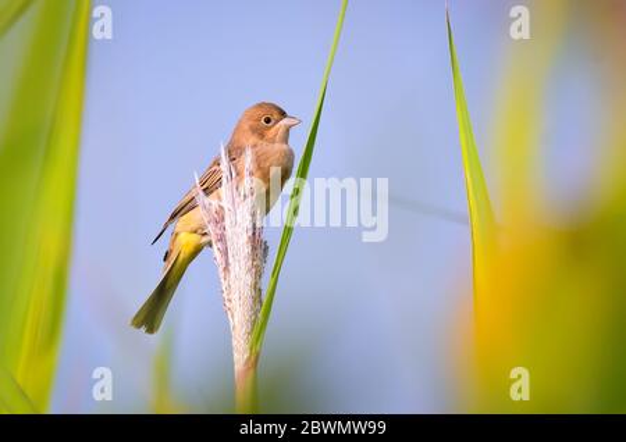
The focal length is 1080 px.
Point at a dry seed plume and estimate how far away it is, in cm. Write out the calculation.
Position in the image: (238, 252)
Opposite edges: (224, 149), (244, 371)
Apparent size = sqrt((244 - 224)^2 + (371 - 149)^2) = 223 px
Real size: about 10.9 cm
Distance = focal length * real size / apparent size = 1080 * 10.9 / 223 = 52.8 cm
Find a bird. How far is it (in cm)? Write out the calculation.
Position in the image: (187, 213)
Opposite edges: (131, 324), (281, 110)
Apparent size = sqrt((281 - 131)^2 + (324 - 110)^2) = 261 px
Real size: about 16.3 cm
Distance = focal length * real size / apparent size = 1080 * 16.3 / 261 = 67.4 cm
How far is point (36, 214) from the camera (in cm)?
58.0
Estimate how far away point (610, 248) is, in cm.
63.2
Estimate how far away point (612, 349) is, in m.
0.623
